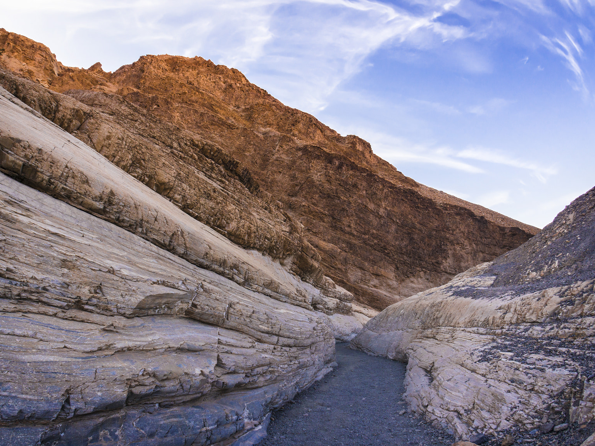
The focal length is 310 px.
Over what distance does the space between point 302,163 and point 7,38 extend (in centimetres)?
3915

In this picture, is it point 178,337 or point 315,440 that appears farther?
point 315,440

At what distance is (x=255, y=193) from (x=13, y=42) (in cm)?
3984

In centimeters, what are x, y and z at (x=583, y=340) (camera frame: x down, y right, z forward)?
(286, 690, 829)

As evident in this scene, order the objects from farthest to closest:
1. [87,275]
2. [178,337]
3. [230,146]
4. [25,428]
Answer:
[230,146], [178,337], [87,275], [25,428]

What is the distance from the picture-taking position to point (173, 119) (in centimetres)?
3872

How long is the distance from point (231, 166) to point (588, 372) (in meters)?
16.6

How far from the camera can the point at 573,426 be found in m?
6.41

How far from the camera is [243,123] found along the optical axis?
48993 millimetres

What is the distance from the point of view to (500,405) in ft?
25.3

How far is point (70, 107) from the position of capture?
391 inches

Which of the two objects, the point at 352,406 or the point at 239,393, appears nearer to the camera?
the point at 239,393

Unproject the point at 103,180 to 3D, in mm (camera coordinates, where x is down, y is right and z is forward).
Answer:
(-1112, -5052, 7574)

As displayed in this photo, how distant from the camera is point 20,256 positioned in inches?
197

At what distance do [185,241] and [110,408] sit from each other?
16.0 feet

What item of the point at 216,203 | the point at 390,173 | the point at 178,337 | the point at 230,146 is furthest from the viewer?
the point at 390,173

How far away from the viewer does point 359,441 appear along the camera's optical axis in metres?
8.21

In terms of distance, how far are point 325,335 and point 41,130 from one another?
14156 mm

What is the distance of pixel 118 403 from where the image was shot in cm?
525

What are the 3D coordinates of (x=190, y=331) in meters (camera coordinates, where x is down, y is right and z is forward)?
(2.68, -2.68, 7.45)

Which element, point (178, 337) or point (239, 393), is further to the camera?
point (239, 393)

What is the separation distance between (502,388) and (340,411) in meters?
4.71

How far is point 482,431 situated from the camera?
7.48 meters
